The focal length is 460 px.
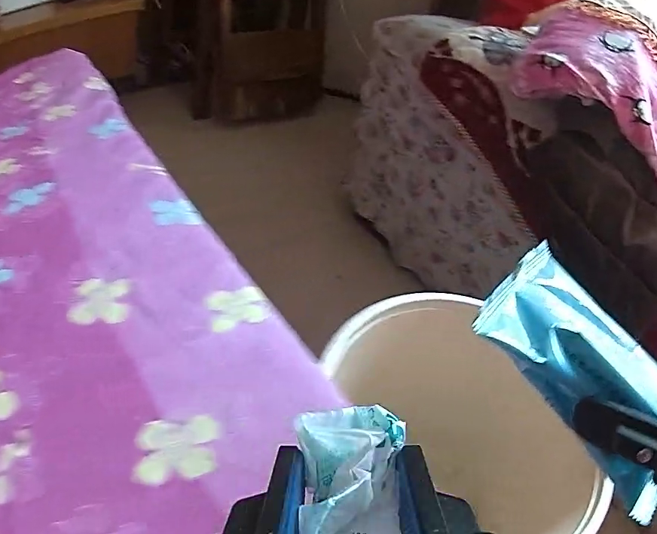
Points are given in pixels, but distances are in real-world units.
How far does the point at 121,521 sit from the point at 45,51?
1364 millimetres

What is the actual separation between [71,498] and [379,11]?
5.331 ft

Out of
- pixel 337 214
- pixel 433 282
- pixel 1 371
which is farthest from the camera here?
pixel 337 214

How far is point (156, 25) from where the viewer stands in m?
1.435

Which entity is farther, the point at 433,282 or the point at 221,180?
the point at 221,180

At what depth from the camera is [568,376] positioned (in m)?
0.152

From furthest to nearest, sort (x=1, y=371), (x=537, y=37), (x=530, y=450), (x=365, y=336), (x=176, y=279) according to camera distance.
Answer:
(x=537, y=37)
(x=530, y=450)
(x=365, y=336)
(x=176, y=279)
(x=1, y=371)

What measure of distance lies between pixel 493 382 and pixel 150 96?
1525 mm

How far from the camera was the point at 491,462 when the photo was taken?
1.569 ft

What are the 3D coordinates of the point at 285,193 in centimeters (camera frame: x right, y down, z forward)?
(-10.7, -18.3, 114.3)

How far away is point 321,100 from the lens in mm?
1620

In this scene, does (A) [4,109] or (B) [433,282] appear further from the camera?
(B) [433,282]

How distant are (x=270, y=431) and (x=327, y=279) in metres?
0.738

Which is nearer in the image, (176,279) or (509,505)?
(176,279)

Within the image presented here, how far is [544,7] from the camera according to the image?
0.748m

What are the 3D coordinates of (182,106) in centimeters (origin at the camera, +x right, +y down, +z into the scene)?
(-49.1, -55.9, 146.0)

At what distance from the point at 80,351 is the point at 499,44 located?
717 mm

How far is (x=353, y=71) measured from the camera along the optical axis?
1.551 m

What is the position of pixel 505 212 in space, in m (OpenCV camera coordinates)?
(0.271, -0.090, 0.679)

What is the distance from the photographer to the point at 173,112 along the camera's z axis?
1414mm

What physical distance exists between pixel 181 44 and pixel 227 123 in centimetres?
40.8

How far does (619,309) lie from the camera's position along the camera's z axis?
0.512m

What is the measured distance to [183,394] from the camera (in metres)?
0.215
